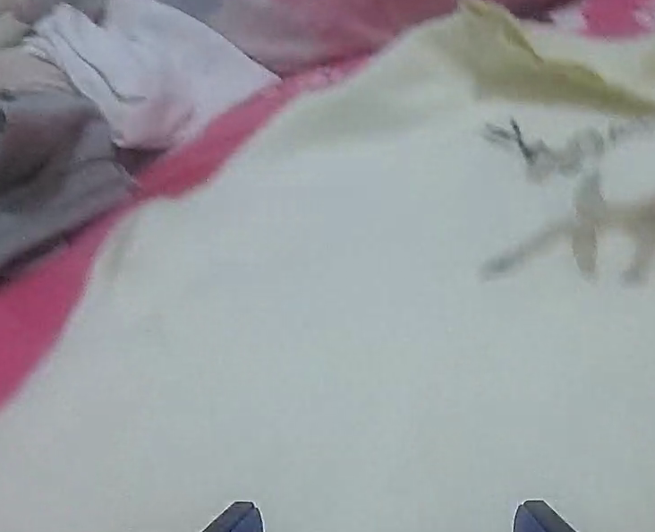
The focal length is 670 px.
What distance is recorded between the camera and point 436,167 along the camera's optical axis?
1.197 ft

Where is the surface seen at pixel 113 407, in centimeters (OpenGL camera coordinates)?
(-9.2, -5.7, -26.9)

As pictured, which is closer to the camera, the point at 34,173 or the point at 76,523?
the point at 76,523

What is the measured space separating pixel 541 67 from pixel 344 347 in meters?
0.249

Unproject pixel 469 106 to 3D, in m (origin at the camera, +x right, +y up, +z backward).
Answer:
(0.090, 0.105, -0.419)

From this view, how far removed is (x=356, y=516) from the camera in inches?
7.43

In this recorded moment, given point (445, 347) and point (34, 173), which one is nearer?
point (445, 347)

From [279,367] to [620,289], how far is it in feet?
0.446

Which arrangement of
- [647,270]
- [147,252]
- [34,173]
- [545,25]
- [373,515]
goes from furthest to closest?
[545,25] → [34,173] → [147,252] → [647,270] → [373,515]

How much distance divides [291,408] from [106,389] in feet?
0.309

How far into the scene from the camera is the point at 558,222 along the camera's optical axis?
0.292m

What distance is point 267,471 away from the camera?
0.216 m

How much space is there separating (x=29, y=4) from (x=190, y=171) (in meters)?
0.577

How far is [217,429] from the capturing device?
242mm

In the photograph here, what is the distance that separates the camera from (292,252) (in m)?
0.334

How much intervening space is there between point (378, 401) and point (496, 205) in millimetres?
135

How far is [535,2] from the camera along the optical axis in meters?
0.643

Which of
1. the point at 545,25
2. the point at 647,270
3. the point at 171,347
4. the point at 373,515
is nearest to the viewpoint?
the point at 373,515

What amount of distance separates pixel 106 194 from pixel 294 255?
27.6cm

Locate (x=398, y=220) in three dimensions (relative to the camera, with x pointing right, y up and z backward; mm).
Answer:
(35, 23, -330)

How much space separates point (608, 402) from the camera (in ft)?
0.629

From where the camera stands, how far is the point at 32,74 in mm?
656
